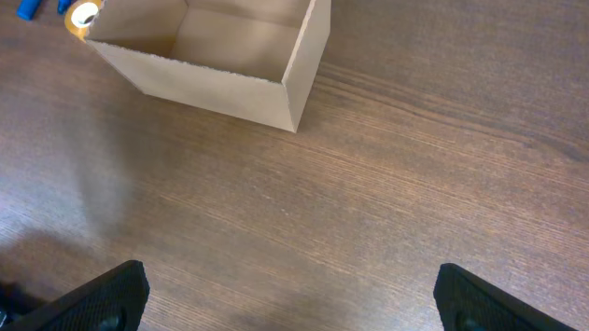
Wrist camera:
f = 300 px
Q1. Check if the spot at pixel (x=57, y=84) is closer to camera than the spot at pixel (x=392, y=207).
A1. no

Q2. What's the range from the camera to the spot at pixel (x=372, y=236)? No need to be exact. Answer in a sentence.
A2. That's 12 inches.

Q3. What's the straight distance from the spot at pixel (x=259, y=83) over to the spot at pixel (x=72, y=26)? No need to be exact. Tell me briefly.
A3. Around 12 inches.

Q4. Calculate the distance from the spot at pixel (x=423, y=188) to the spot at pixel (x=57, y=84). No need to be exact. Tell me briefly.
A4. approx 18 inches

Q5. Compare the spot at pixel (x=259, y=83) with the spot at pixel (x=72, y=26): which one is closer to the camera? Answer in a sentence.
A5. The spot at pixel (x=259, y=83) is nearer.

Q6. Between the spot at pixel (x=540, y=122) and the spot at pixel (x=392, y=207), how far is it? No need to be exact. Tell me briefly.
A6. Looks like 7 inches.

